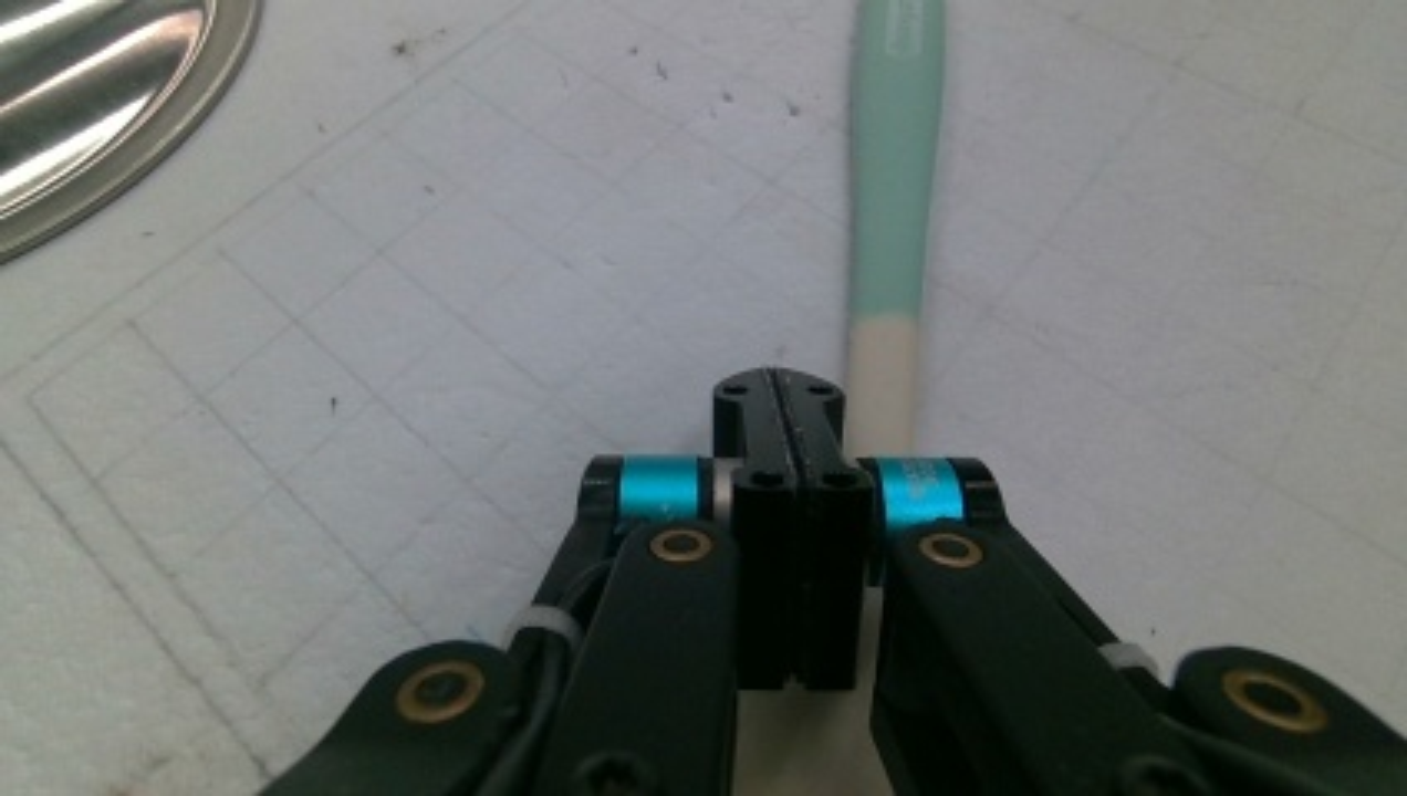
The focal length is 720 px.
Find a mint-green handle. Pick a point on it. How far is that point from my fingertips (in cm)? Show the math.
Where the fingertips would meet: pixel (765, 445), depth ≈ 11.4 cm
Mint-green handle: pixel (897, 94), depth ≈ 14.9 cm
Forward = object depth − fingertip depth = 14.9 − 11.4 = 3.5 cm
Right of the fingertips ≈ 3.0 cm
Down from the fingertips ≈ -7.0 cm
Straight-line distance = √(forward² + right² + down²) = √(3.5² + 3.0² + (-7.0)²) = 8.4 cm
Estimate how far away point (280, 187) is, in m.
0.14
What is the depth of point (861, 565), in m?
0.07
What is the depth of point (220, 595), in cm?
10.8
